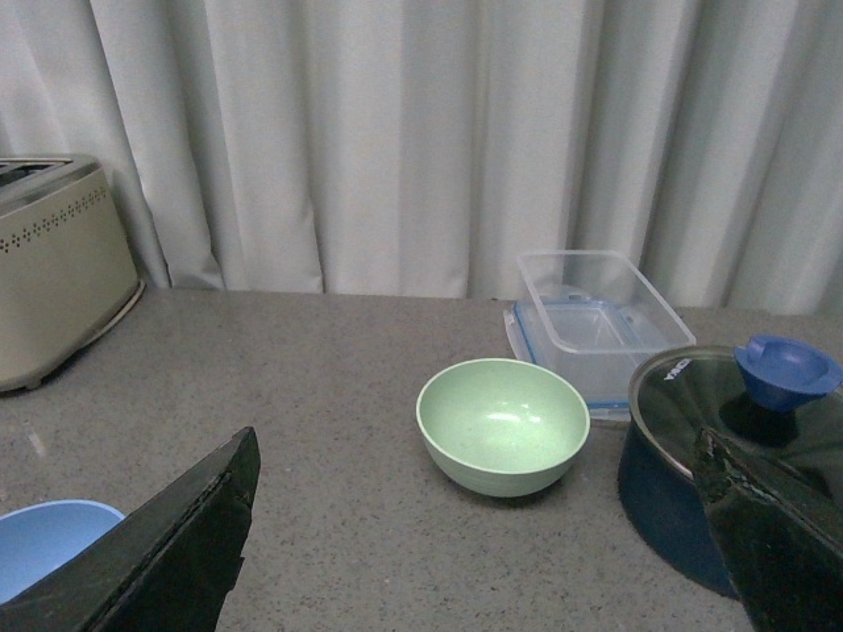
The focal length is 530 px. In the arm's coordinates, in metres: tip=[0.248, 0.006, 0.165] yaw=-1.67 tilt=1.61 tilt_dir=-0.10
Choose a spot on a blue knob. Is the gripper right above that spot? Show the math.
Blue knob: at (787, 365)
Spot straight below the gripper: below the image
Gap right in the image ≈ 0.223 m
Gap up in the image ≈ 0.204 m
Image right, in the arm's axes = (cos(yaw), sin(yaw)) = (cos(-1.67), sin(-1.67)) = (-0.099, -0.995)
Image up, in the arm's axes = (-sin(yaw), cos(yaw)) = (0.995, -0.099)
Move = gap right * image right + gap up * image up = 0.223 * (-0.099, -0.995) + 0.204 * (0.995, -0.099) = (0.181, -0.242) m
Target = tip + move = (0.248, 0.006) + (0.181, -0.242) = (0.429, -0.236) m
Distance to move = sqrt(0.181^2 + (-0.242)^2) = 0.302 m
Lined up (within 0.02 m)? 0.302 >= 0.02, so no
